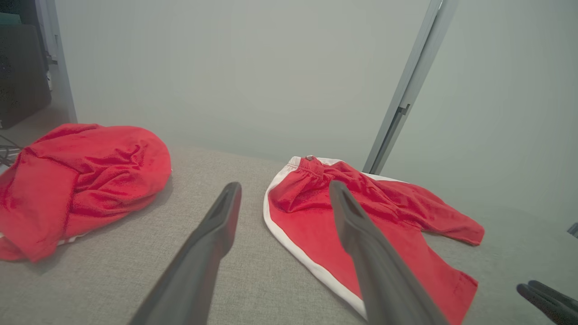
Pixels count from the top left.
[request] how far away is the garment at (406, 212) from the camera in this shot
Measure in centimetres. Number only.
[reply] 32.8
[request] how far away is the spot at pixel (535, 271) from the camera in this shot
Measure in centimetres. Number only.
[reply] 29.9
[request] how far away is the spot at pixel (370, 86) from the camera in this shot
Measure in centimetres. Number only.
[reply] 64.0
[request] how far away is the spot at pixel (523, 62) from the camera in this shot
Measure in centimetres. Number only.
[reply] 59.3
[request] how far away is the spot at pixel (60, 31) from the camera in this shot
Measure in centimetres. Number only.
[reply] 55.1
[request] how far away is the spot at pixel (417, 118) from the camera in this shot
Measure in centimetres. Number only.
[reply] 69.3
